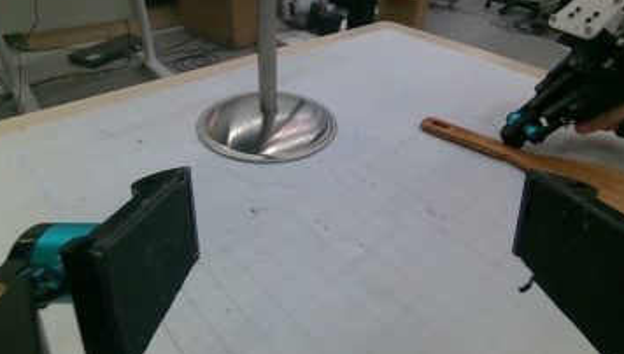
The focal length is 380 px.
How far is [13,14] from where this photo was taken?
4.993 feet

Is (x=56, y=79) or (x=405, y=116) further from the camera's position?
(x=56, y=79)

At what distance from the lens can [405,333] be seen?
231 millimetres

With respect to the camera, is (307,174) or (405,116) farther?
(405,116)

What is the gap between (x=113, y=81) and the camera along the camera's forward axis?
1.849m

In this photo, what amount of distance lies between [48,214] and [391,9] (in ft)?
8.558

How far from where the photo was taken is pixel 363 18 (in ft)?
5.207

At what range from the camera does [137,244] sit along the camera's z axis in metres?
0.069

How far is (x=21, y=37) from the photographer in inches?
77.53

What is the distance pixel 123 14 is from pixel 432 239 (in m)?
1.976

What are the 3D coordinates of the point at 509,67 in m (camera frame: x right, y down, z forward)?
(0.316, -0.176, 0.597)

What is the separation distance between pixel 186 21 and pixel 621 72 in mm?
2476

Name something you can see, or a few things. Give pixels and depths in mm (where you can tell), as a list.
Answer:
- metal stand [265, 125]: 402 mm
- wooden spatula [549, 169]

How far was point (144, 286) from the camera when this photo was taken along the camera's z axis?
71 mm

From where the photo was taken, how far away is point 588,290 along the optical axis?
0.236ft

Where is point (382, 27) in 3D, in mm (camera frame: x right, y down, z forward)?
(140, -295, 737)

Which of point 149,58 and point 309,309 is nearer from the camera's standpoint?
point 309,309

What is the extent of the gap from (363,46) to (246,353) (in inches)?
21.21
